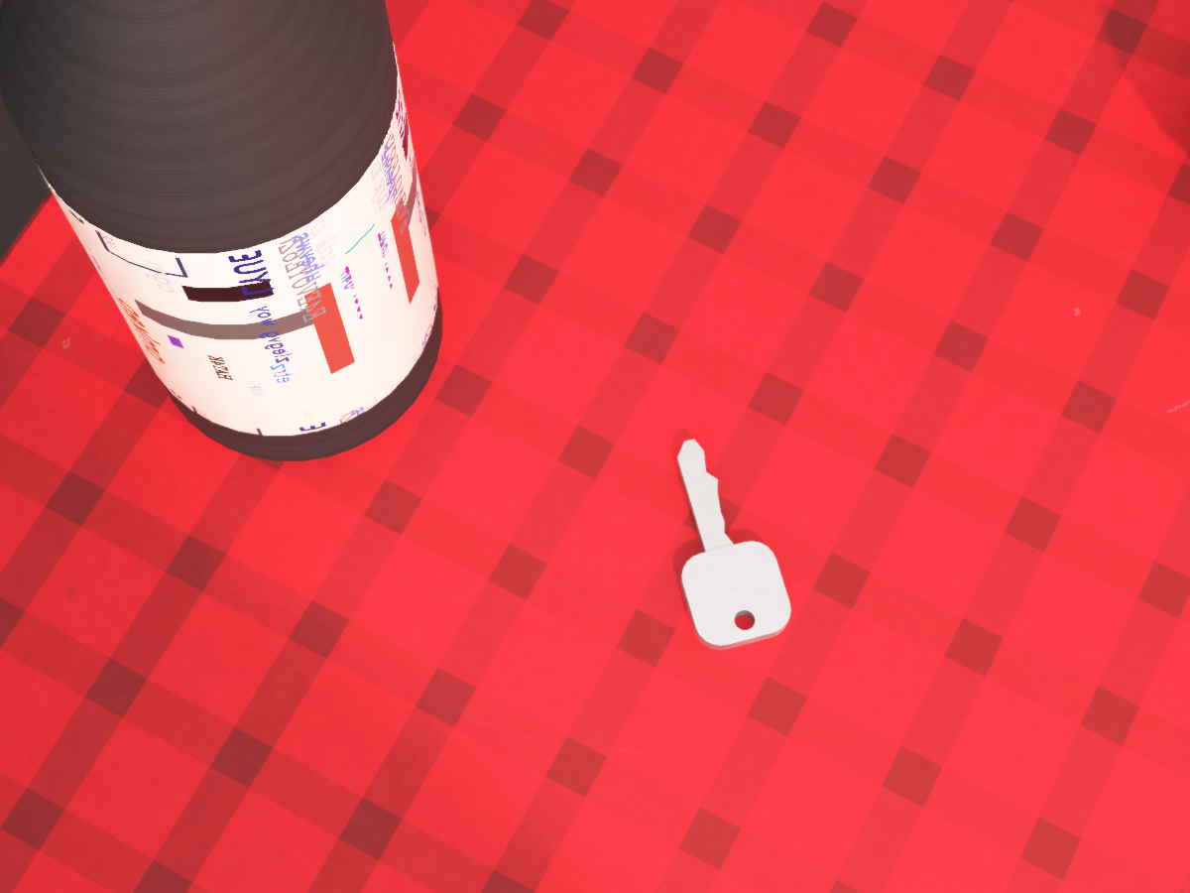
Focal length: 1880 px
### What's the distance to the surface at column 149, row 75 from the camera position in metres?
0.262 m

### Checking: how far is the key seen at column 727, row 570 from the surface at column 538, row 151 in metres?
0.102 m

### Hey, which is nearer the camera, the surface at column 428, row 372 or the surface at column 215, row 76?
The surface at column 215, row 76

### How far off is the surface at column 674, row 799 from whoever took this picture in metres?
0.355 m

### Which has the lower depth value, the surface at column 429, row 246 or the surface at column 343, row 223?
The surface at column 343, row 223

